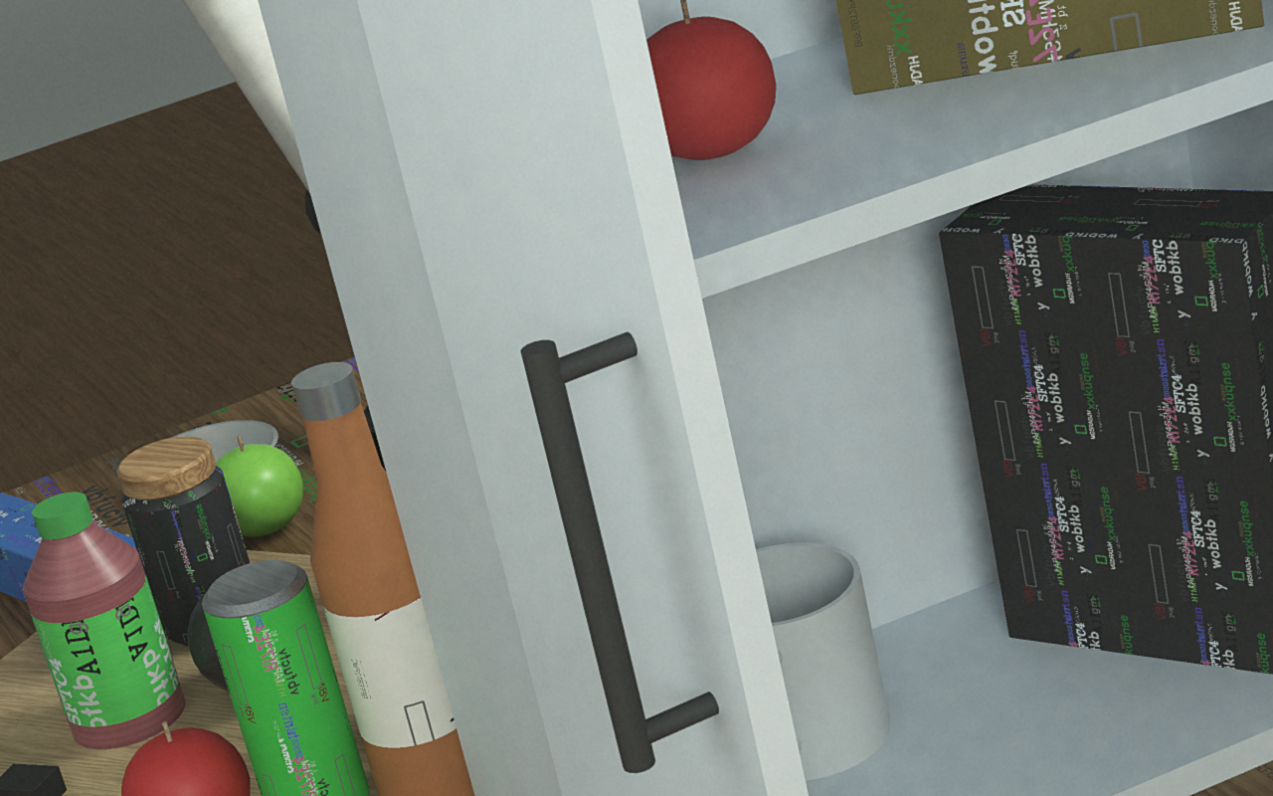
Prompt: How much distance lies between the bottle at (99, 629) and the jar at (180, 524), point to point? Use m. Use a full sentence.
Response: A string stretched from the bottle at (99, 629) to the jar at (180, 524) would measure 0.10 m.

Prompt: What distance is the bottle at (99, 629) from the camera at? Use m. Use a full sentence.
Response: In this image, the depth of the bottle at (99, 629) is roughly 1.44 m.

Prompt: Kindly provide the distance between point (679, 229) and point (1035, 614). Use m. Use a full sentence.
Response: Going straight from point (679, 229) to point (1035, 614) covers 0.60 m.

